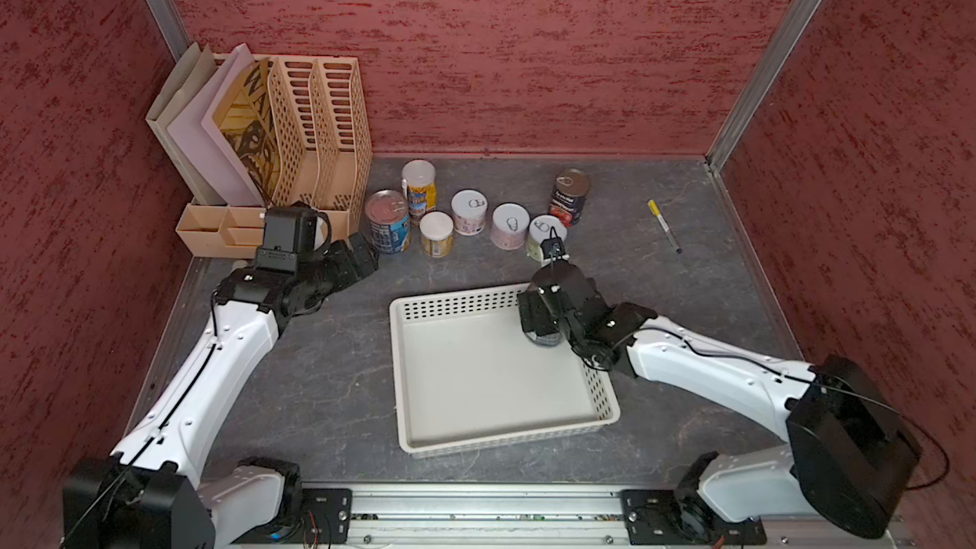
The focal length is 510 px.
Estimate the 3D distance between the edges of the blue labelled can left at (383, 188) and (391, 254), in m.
0.133
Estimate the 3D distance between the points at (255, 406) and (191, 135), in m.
0.485
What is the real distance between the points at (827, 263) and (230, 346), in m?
0.983
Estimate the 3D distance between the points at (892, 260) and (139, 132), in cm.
125.2
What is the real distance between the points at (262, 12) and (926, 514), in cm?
134.0
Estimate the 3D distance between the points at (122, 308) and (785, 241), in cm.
125.3
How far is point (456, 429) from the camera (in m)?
0.820
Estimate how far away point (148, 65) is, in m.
0.948
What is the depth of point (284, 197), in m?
1.100
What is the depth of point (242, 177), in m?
0.960
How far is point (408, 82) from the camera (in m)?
1.102
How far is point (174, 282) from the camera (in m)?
1.039
